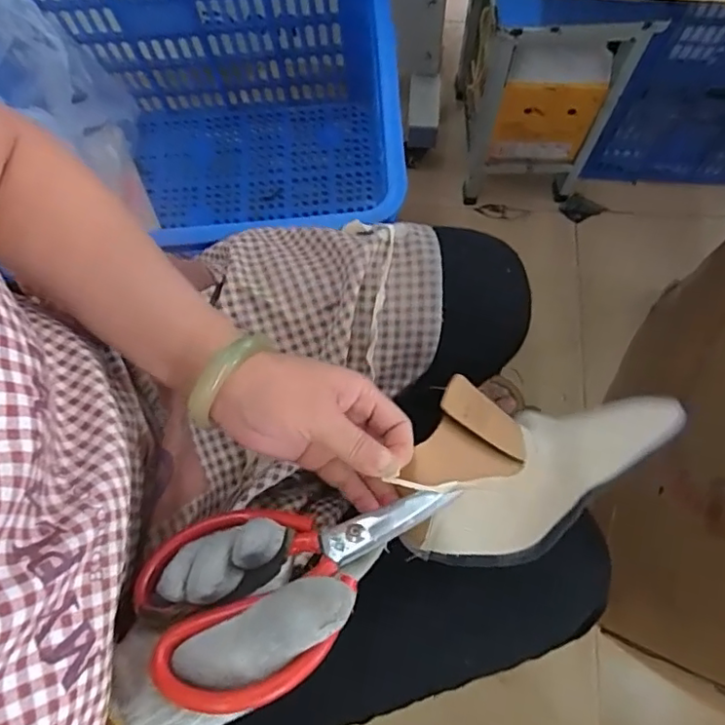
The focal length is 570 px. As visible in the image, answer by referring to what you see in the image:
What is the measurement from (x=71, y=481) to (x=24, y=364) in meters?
0.060

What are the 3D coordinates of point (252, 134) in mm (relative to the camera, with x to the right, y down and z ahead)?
(-179, -371, 933)

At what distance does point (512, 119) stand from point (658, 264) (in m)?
0.419

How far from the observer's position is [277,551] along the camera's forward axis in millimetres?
310

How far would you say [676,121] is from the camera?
1.030m

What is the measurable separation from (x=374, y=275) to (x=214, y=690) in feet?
0.948

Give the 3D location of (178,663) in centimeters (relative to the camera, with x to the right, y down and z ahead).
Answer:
(-8.7, 14.3, 27.2)

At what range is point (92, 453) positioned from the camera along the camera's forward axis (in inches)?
10.82

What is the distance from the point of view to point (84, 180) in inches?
14.29

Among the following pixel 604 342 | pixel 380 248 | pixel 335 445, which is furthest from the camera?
pixel 604 342

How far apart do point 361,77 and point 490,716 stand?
1043 millimetres

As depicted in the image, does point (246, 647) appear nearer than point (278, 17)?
Yes

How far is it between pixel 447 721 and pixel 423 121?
1072mm

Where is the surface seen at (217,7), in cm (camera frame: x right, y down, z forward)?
(-19.0, -46.5, 74.9)

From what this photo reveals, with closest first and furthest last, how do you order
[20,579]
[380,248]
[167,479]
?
1. [20,579]
2. [167,479]
3. [380,248]

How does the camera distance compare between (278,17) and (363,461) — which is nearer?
(363,461)

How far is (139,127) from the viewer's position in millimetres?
926

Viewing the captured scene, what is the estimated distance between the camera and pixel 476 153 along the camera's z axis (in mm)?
1091

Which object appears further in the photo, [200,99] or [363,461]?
[200,99]

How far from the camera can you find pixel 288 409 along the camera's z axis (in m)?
0.320

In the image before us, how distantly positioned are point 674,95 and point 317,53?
0.616 meters

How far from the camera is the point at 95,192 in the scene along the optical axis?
36.3cm

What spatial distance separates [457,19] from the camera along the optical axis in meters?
1.299
